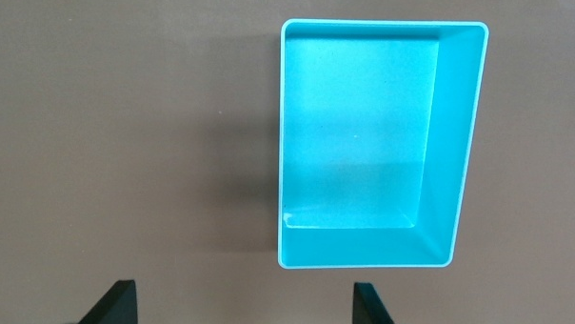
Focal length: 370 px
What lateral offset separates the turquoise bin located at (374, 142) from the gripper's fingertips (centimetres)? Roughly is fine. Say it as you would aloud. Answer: Right by seventeen centimetres
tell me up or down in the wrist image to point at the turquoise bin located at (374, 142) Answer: Up
